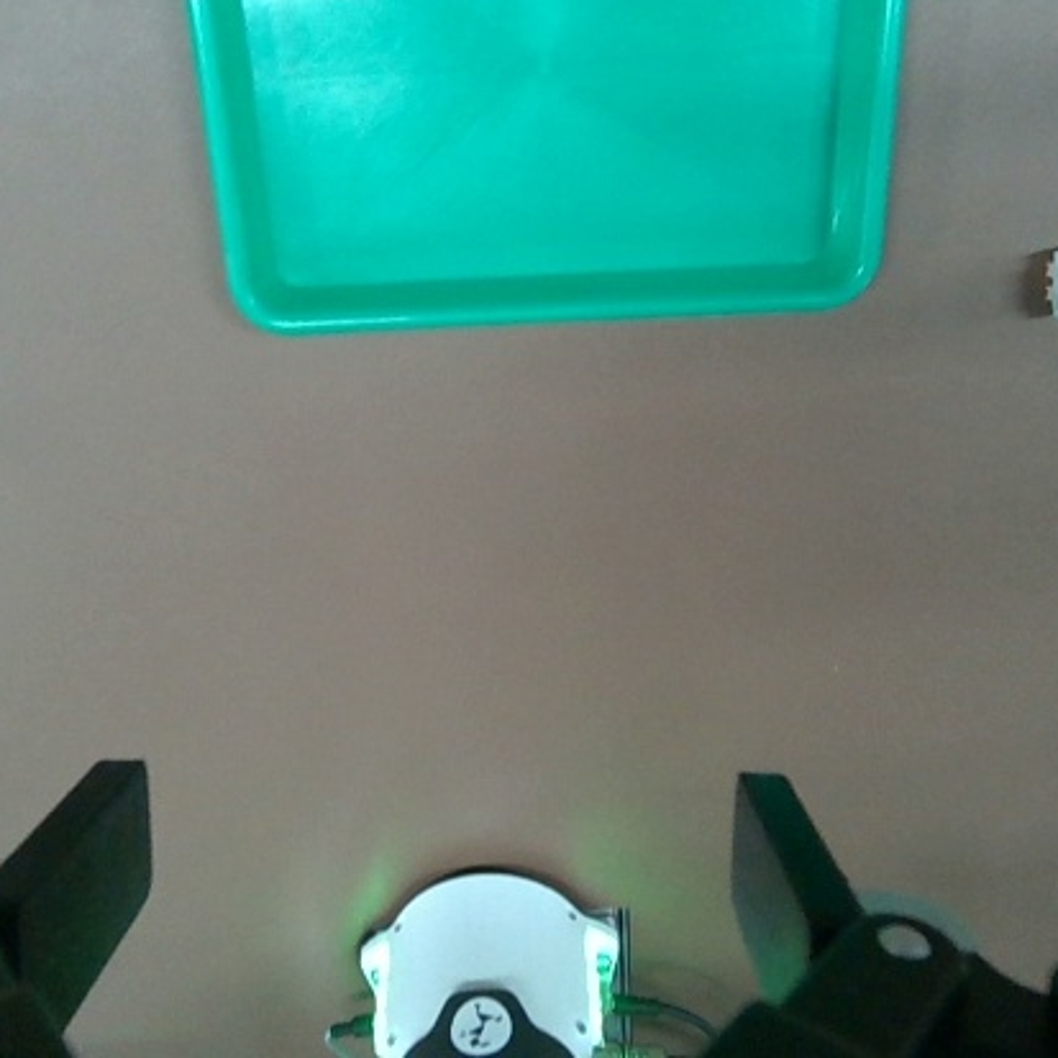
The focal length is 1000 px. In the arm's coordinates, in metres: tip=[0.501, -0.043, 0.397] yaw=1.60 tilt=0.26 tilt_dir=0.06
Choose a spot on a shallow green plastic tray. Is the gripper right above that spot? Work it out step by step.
Shallow green plastic tray: at (552, 303)
Spot straight below the gripper: (476, 323)
Gap right in the image ~ 0.040 m
Gap up in the image ~ 0.010 m
Image right, in the arm's axes = (cos(yaw), sin(yaw)) = (cos(1.60), sin(1.60)) = (-0.029, 1.000)
Image up, in the arm's axes = (-sin(yaw), cos(yaw)) = (-1.000, -0.029)
Move = gap right * image right + gap up * image up = 0.040 * (-0.029, 1.000) + 0.010 * (-1.000, -0.029) = (-0.011, 0.040) m
Goal = tip + move = (0.501, -0.043) + (-0.011, 0.040) = (0.490, -0.003) m
Length of the move = sqrt((-0.011)**2 + 0.040**2) = 0.041 m
Lined up (within 0.02 m)? 0.041 >= 0.02, so no
